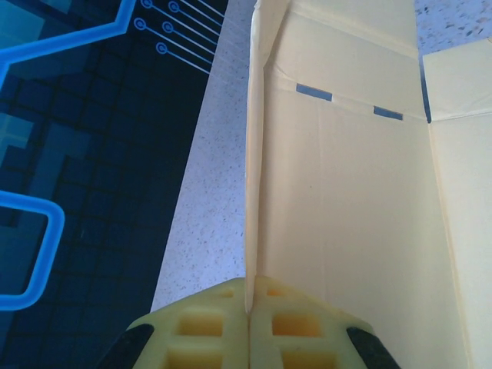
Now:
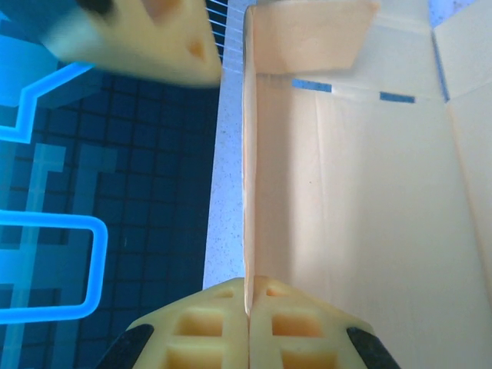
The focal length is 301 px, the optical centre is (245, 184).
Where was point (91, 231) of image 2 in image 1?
[46, 217]
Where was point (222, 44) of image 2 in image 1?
[213, 52]
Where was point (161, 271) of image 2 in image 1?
[115, 268]
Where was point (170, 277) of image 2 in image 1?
[123, 276]
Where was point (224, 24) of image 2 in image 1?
[218, 33]
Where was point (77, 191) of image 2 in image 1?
[38, 171]
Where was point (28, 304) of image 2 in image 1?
out of view
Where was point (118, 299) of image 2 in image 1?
[63, 293]
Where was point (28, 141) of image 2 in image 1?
out of view
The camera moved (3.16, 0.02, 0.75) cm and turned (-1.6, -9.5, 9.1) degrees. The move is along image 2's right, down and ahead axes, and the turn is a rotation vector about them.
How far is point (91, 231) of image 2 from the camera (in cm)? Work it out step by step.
Match in image 1: (46, 217)
Lens distortion: small
Without the rotation = (46, 217) rotated by (1.6, 9.5, -9.1) degrees = (118, 231)
Disparity in x = 118 - 91 = 27 px
Pixels from centre = 118 - 245 = -127 px
Depth = (focal length * move right - pixels from centre * move ahead) / disparity = (301 * 3.16 - (-127) * 0.75) / 27 = (951.16 - (-95.25)) / 27 = 1046.41 / 27 = 38.8 cm
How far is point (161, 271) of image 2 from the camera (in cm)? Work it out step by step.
Match in image 1: (115, 268)
Lens distortion: small
Without the rotation = (115, 268) rotated by (1.6, 9.5, -9.1) degrees = (184, 270)
Disparity in x = 184 - 161 = 23 px
Pixels from centre = 184 - 245 = -61 px
Depth = (focal length * move right - pixels from centre * move ahead) / disparity = (301 * 3.16 - (-61) * 0.75) / 23 = (951.16 - (-45.75)) / 23 = 996.91 / 23 = 43.3 cm
